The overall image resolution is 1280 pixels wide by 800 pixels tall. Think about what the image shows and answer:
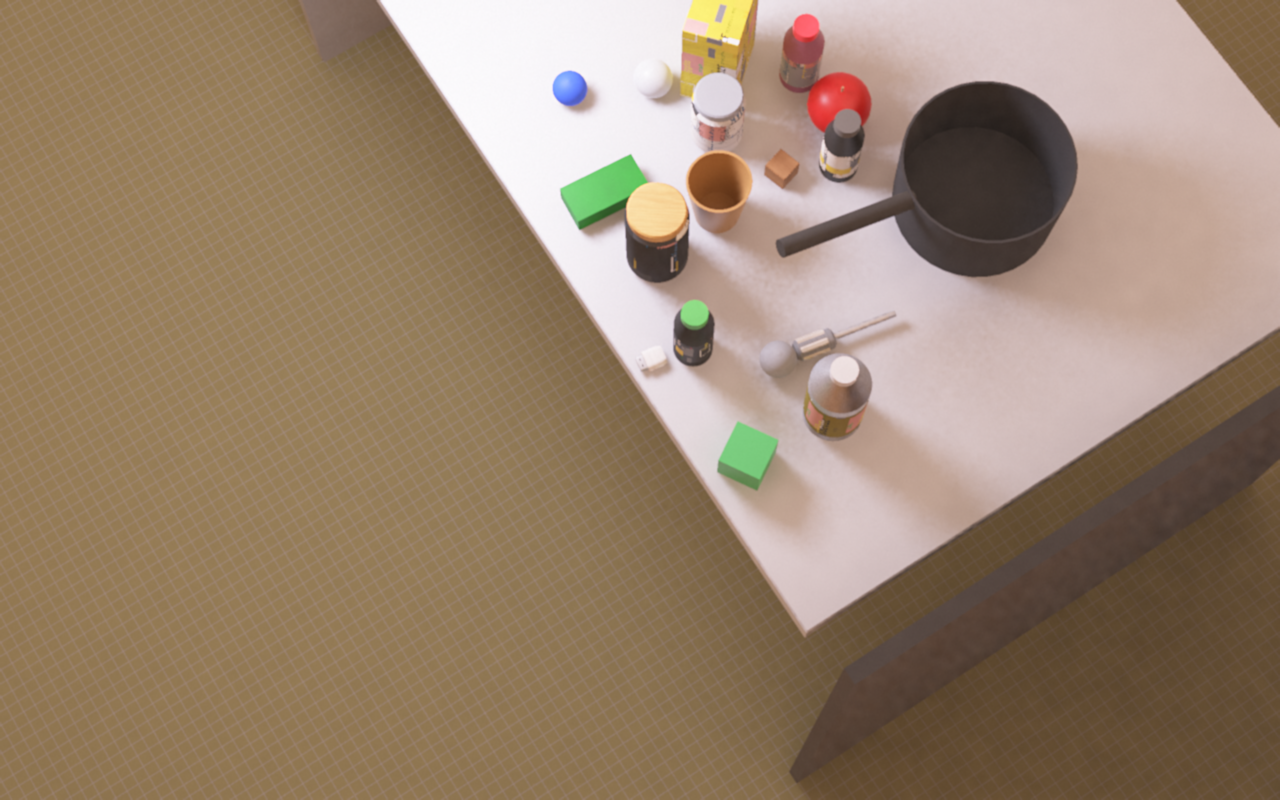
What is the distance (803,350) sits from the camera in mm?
2271

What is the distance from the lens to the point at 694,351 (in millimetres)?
2242

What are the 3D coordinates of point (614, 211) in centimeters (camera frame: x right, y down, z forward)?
(-3.0, -22.3, 234.7)

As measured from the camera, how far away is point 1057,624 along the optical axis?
117.17 inches

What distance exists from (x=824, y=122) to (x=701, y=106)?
6.13 inches

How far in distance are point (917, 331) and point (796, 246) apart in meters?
0.21

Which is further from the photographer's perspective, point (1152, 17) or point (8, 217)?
point (8, 217)

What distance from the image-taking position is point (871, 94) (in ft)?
7.86

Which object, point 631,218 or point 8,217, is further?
point 8,217

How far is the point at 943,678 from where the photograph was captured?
2.78m

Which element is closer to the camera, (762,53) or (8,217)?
(762,53)

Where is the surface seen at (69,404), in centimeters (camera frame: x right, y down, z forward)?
(-88.9, 0.7, 309.2)

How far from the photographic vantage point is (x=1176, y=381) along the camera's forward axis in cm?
228.4

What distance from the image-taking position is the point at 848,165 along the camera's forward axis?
91.17 inches

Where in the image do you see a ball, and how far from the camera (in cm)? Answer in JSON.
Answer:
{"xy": [569, 88], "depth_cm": 235.7}

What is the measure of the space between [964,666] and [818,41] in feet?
3.23

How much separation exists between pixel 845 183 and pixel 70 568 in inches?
54.55

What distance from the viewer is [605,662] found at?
2.96 metres
